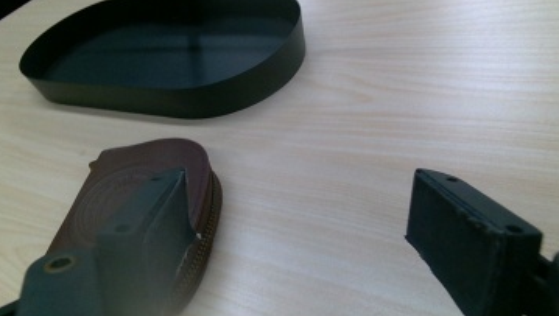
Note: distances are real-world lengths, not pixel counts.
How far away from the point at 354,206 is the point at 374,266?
35 millimetres

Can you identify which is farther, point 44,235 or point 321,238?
point 44,235

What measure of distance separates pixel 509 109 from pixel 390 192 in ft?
0.309

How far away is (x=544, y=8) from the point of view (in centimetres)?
26.5

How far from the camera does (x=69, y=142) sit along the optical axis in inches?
10.72

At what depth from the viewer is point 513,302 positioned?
0.229 feet

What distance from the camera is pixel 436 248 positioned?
88mm

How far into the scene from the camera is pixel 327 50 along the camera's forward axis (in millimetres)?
286

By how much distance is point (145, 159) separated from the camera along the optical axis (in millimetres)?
201

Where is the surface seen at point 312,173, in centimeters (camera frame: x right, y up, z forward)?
(2.0, -0.9, 20.5)

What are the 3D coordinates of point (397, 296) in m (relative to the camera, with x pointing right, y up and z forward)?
(0.053, -0.062, 0.150)

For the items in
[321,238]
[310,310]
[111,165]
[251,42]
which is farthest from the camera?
[251,42]

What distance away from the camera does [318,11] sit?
332 millimetres

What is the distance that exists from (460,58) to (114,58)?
1.052ft

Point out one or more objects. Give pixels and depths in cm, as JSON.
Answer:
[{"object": "brown leather zip pouch", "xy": [144, 207], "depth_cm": 7.6}]

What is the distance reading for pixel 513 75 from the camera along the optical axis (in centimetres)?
22.5

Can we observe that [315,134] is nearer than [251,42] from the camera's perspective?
Yes

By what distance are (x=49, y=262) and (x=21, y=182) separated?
0.243m
